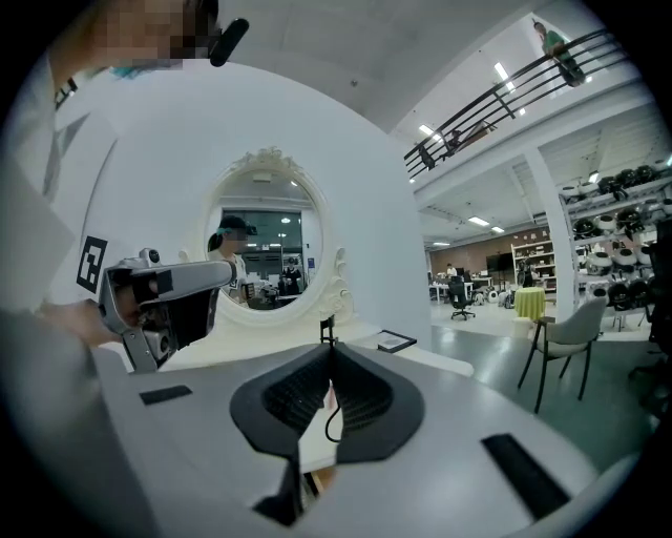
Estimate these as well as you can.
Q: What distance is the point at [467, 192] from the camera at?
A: ~225.6 centimeters
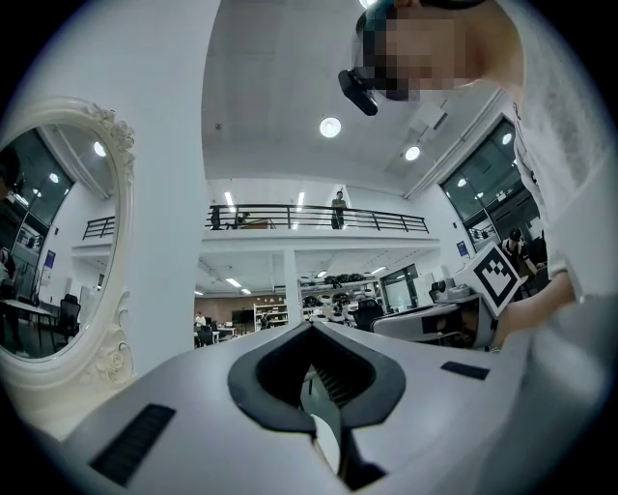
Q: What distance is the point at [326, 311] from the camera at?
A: ~266.5 centimeters
